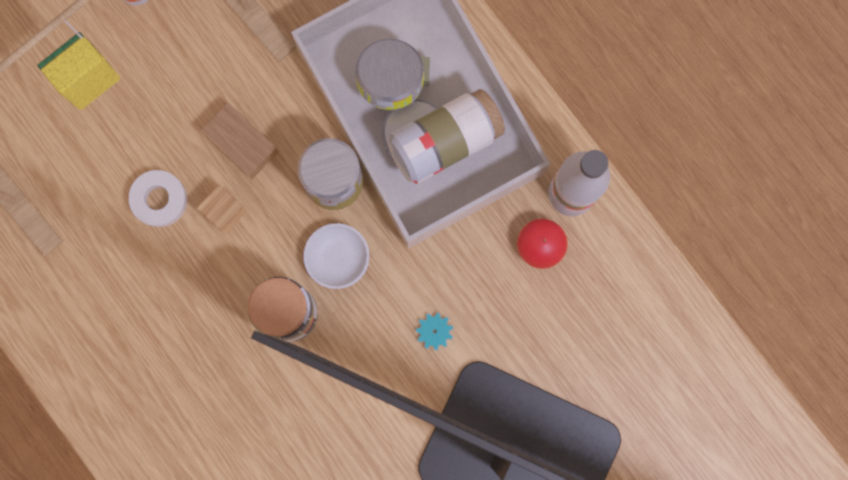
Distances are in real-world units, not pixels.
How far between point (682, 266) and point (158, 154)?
686 mm

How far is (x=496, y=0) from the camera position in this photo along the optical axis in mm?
2565

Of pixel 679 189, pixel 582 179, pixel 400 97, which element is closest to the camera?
pixel 582 179

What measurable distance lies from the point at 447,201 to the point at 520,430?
0.997 feet

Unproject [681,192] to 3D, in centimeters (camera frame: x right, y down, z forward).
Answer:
(48.9, -9.0, 252.5)

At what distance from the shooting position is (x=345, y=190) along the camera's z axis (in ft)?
5.231

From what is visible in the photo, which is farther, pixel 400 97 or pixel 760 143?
pixel 760 143

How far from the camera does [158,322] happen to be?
5.529 ft

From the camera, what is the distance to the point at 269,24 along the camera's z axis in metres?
1.716

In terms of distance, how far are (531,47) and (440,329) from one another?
1.020m

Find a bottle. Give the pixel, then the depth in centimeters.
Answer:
[579, 182], 153.0 centimeters

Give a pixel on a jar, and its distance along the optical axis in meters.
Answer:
(282, 309), 1.543 meters

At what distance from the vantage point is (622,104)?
2.543 m

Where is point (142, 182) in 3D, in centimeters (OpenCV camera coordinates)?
(-35.7, -7.3, 168.6)

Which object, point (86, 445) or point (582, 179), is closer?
point (582, 179)

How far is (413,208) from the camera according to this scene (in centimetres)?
169.9

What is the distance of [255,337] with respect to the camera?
1.183m

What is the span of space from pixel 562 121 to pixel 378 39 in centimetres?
26.1

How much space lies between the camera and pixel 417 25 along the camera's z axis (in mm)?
1726
